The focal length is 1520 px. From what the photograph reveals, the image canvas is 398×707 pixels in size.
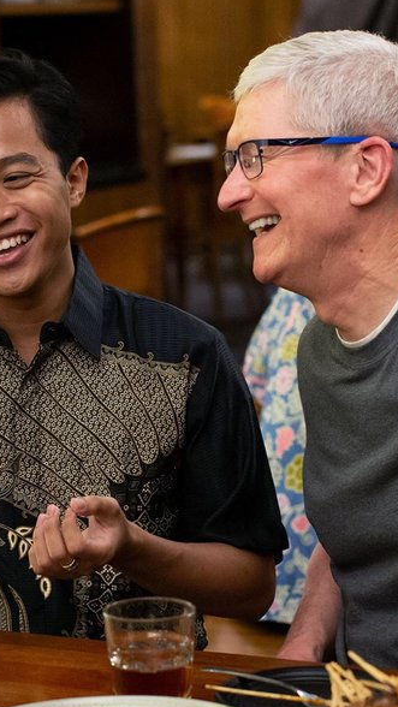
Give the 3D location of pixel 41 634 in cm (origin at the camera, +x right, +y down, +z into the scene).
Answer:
(-21, 38, 205)

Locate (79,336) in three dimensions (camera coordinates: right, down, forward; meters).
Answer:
(-0.17, -0.02, 2.17)

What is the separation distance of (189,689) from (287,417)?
4.90 ft

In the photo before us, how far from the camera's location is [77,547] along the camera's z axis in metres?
1.69

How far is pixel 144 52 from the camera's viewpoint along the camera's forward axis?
6.66 metres

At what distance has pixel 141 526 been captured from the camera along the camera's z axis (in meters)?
2.16

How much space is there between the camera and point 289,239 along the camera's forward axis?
1.99 meters

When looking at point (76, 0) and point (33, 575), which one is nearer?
point (33, 575)

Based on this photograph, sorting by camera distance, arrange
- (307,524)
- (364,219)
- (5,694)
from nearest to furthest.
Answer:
(5,694), (364,219), (307,524)

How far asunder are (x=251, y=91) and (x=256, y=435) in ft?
1.66

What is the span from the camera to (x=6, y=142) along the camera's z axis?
83.5 inches

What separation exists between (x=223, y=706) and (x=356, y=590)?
60cm

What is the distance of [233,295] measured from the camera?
1051cm

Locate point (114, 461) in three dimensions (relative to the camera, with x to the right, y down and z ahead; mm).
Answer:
(-119, 153, 2150)

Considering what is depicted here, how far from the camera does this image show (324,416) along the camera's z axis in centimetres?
210

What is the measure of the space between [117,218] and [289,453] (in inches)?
46.4

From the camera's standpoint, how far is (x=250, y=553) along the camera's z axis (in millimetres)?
2166

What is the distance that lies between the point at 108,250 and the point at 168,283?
20.3 feet

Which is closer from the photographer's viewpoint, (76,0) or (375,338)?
(375,338)

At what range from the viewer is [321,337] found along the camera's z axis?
214 centimetres

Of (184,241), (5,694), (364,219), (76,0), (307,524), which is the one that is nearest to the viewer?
(5,694)

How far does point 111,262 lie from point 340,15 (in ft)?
13.2

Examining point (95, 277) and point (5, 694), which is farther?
point (95, 277)
